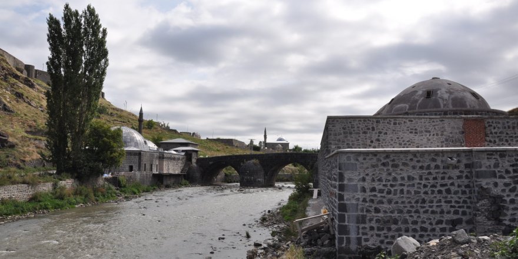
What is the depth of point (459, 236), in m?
6.398
